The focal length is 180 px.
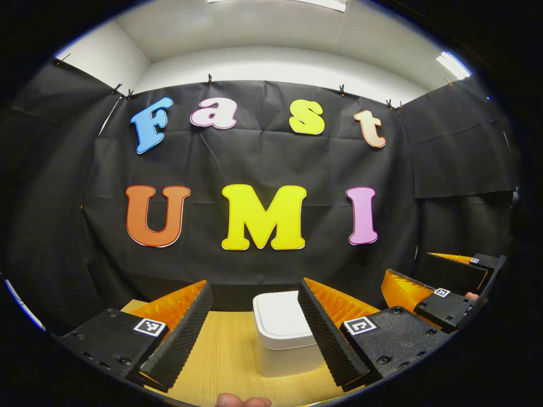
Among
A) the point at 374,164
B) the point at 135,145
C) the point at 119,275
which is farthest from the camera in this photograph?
the point at 374,164

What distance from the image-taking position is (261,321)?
0.923 feet

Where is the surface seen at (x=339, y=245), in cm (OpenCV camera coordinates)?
(29.5, 20.1, 71.3)

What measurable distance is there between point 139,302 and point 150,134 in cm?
82.6

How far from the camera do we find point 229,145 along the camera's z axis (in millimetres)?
678

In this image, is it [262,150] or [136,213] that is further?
[262,150]

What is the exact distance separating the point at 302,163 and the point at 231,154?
0.303 m

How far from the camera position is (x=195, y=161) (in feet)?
2.102

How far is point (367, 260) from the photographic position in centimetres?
74.3

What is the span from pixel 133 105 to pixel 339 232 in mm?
1206

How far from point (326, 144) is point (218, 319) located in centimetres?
96.9

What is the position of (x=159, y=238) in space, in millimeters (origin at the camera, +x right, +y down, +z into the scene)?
(-417, 151, 566)

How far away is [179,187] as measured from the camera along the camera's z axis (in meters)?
0.609

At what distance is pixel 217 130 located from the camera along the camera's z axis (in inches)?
26.51

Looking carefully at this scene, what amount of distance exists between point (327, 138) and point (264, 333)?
86.2 cm

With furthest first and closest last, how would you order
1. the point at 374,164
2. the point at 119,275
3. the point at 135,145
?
the point at 374,164, the point at 135,145, the point at 119,275

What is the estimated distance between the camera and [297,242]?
69.9 cm

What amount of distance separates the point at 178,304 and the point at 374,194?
0.887 m

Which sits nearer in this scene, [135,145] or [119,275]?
[119,275]

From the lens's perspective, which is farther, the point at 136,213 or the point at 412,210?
the point at 412,210

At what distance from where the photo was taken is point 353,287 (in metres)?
0.727

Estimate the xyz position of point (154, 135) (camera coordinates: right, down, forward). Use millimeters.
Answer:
(-492, -332, 596)

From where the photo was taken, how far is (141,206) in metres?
0.554
